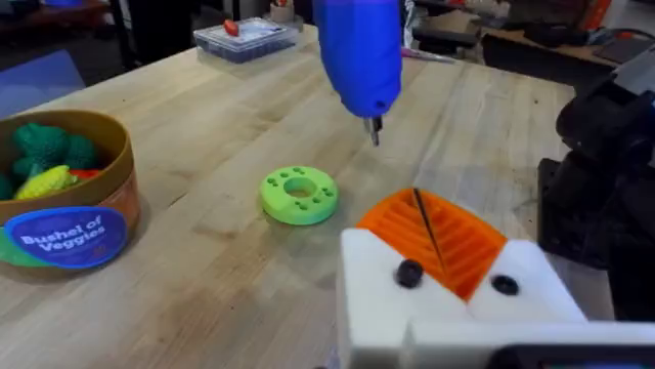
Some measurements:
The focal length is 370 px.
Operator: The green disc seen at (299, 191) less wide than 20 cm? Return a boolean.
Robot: True
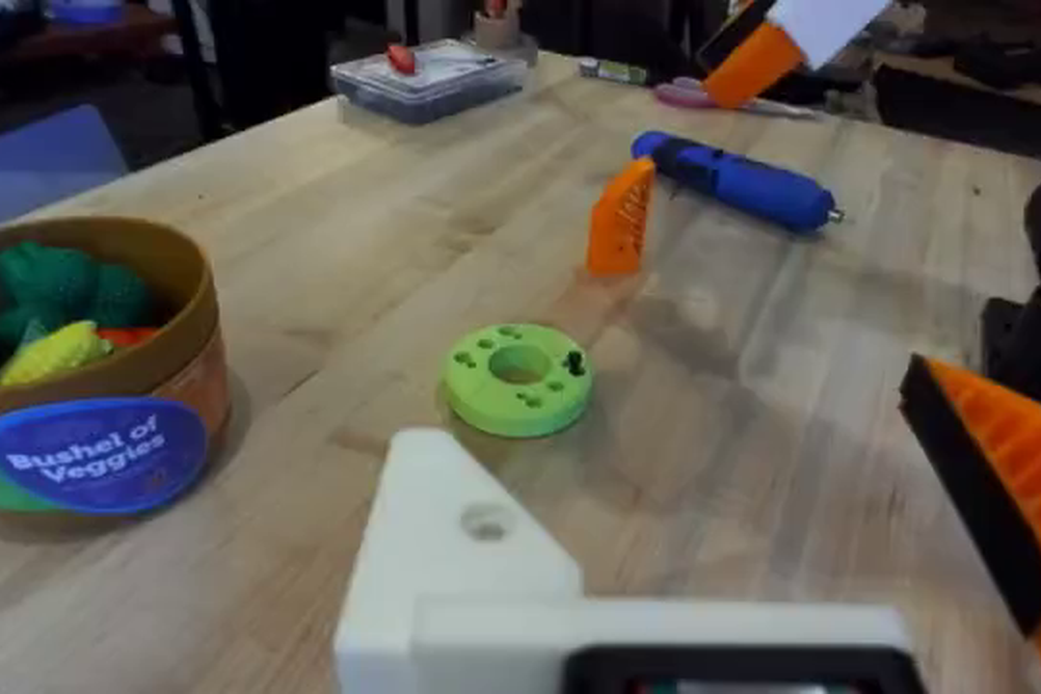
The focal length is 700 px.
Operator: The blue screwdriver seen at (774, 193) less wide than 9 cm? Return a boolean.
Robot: True
